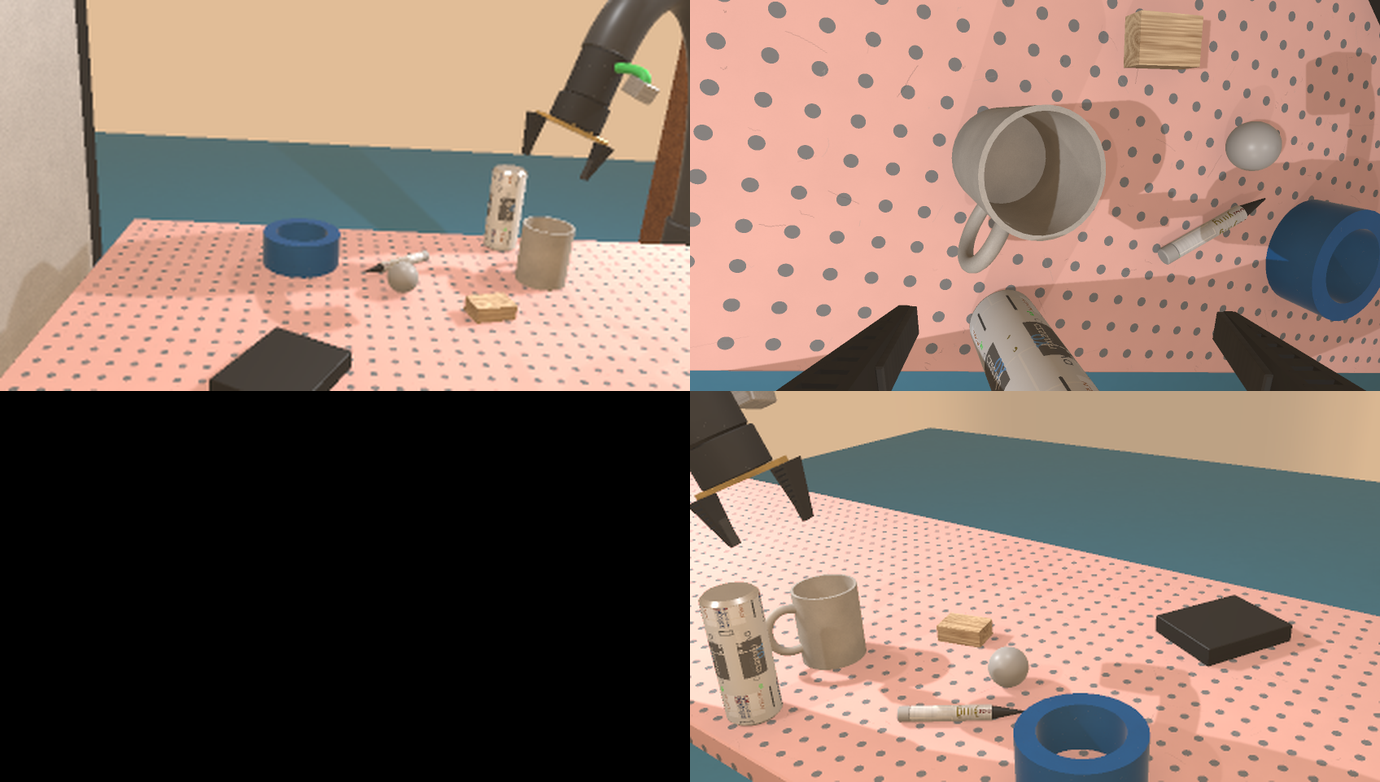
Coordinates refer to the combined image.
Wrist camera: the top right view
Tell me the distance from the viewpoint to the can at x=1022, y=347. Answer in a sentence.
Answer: The can at x=1022, y=347 is at a depth of 228 mm.
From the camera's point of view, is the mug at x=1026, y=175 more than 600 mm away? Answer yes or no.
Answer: no
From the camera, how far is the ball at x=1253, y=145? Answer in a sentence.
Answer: Along the camera's viewing axis, the ball at x=1253, y=145 is 318 mm out.
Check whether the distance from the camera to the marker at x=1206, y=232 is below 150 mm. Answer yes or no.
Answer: no
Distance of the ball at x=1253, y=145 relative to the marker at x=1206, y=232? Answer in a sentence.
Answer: Taking depth into account, the marker at x=1206, y=232 and the ball at x=1253, y=145 are 83 mm apart.
